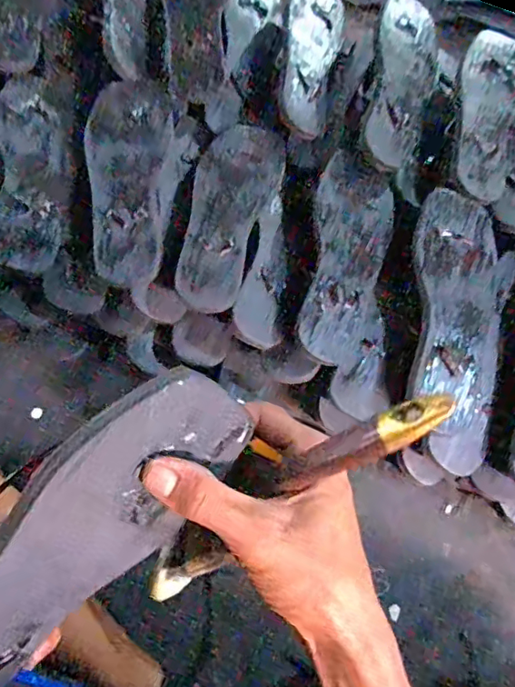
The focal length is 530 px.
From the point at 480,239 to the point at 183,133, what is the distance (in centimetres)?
34.2

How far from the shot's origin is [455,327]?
524mm

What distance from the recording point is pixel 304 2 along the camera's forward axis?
0.646 metres

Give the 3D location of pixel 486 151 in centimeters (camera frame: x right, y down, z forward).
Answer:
(25.0, -20.9, 58.5)

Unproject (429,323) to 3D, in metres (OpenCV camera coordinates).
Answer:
(0.167, -0.020, 0.519)

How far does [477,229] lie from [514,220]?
0.163 ft

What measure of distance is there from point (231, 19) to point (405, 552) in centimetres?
63.5

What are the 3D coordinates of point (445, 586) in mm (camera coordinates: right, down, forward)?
(185, 239, 520)

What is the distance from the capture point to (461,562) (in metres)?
0.531

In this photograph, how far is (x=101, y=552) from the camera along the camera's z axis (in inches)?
10.46

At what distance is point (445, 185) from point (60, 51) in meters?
0.457

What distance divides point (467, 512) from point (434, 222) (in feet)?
0.990

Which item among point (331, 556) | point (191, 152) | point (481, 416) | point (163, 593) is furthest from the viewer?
point (191, 152)

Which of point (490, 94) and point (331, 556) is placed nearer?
point (331, 556)

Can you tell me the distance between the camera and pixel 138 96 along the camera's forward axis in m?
0.597

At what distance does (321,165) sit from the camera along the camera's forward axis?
590 mm

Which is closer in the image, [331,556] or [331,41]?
[331,556]

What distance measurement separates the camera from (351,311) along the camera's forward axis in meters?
0.541

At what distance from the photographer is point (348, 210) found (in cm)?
57.5

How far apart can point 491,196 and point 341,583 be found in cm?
47.7

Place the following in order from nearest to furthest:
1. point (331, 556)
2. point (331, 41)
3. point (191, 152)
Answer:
point (331, 556) → point (191, 152) → point (331, 41)

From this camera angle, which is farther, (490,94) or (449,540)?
(490,94)

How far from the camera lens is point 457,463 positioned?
20.47 inches
